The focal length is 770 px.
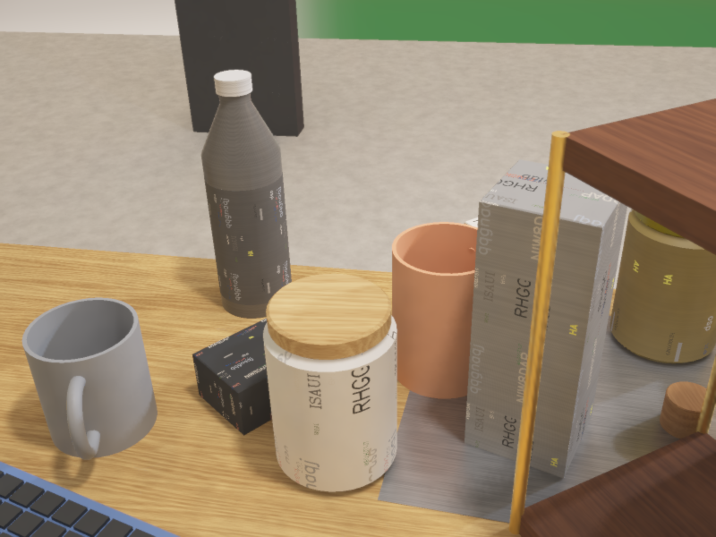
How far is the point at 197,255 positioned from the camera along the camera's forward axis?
2.64 metres

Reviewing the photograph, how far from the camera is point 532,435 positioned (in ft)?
1.50

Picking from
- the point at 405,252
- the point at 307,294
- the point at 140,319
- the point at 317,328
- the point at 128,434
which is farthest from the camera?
the point at 140,319

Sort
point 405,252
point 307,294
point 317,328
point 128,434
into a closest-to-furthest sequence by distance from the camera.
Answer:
point 317,328 < point 307,294 < point 128,434 < point 405,252

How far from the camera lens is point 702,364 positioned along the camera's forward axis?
0.64 meters

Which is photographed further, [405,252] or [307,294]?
[405,252]

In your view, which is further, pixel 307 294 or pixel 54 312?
pixel 54 312

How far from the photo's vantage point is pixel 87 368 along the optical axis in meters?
0.53

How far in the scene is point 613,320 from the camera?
0.67 metres

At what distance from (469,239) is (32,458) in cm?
37.2

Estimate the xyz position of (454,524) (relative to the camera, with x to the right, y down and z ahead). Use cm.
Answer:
(6.3, 16.8, 51.0)

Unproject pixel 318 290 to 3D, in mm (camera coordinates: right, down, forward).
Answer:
(-27, 15, 517)

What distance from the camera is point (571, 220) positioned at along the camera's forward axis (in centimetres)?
44.5

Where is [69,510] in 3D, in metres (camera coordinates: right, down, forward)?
(-0.189, 0.158, 0.507)

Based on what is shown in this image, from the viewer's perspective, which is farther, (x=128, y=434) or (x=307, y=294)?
(x=128, y=434)

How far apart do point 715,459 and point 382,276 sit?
1.161 ft

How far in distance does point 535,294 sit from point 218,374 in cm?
27.2

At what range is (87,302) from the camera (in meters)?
0.59

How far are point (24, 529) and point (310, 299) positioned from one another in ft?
0.77

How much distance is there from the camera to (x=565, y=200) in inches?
18.35

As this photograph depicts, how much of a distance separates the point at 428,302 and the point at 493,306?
0.262 feet

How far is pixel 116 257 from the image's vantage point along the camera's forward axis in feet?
2.71

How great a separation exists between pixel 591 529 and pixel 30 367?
391 millimetres
